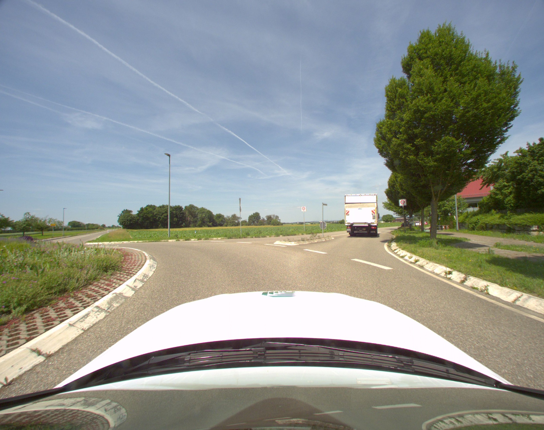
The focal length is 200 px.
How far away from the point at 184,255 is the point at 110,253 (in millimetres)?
2687

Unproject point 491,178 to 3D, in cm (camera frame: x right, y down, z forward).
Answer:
(2193, -355, 2068)

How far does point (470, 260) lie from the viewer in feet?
19.3

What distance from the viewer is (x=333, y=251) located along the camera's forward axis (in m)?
9.29

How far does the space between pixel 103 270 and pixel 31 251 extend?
2.08 meters

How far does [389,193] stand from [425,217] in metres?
47.6

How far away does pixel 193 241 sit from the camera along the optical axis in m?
17.5

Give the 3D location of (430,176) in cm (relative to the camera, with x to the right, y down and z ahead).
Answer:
(620, -147, 815)

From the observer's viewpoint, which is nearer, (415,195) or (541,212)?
(415,195)

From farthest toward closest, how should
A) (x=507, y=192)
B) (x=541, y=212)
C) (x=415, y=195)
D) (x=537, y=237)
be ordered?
(x=507, y=192)
(x=541, y=212)
(x=537, y=237)
(x=415, y=195)

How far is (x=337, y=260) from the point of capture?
23.5 feet

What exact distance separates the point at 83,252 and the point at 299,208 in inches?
870

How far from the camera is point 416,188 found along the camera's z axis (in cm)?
926

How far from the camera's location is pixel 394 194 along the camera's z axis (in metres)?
24.2

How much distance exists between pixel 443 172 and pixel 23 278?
1340 cm

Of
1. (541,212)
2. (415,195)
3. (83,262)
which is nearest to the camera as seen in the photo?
(83,262)

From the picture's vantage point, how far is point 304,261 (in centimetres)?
721

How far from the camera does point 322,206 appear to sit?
16.6m

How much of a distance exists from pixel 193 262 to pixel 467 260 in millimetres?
8519

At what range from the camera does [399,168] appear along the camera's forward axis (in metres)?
9.39

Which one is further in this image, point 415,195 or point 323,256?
point 415,195

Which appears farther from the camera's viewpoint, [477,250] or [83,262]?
[477,250]

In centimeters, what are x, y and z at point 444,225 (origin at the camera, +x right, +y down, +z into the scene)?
(2918, 206, 3512)
